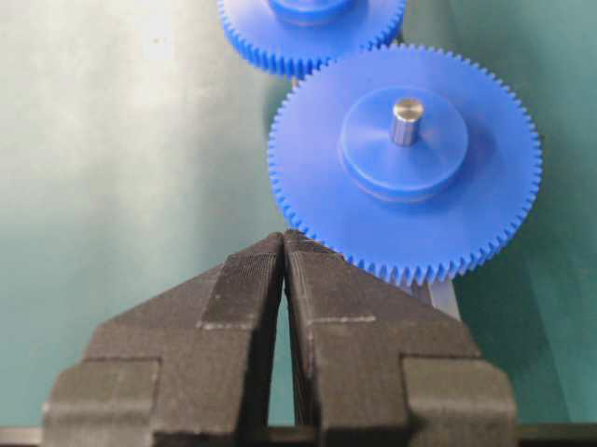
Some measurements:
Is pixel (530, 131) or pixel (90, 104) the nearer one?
pixel (530, 131)
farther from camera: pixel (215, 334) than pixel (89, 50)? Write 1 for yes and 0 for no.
0
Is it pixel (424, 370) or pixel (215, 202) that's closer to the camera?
pixel (424, 370)
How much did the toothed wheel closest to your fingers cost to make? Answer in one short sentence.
I can't tell its cost from the photo.
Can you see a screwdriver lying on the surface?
No, there isn't one.
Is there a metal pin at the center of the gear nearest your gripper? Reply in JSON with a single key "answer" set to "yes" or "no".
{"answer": "yes"}
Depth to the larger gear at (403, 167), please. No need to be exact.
roughly 10 inches
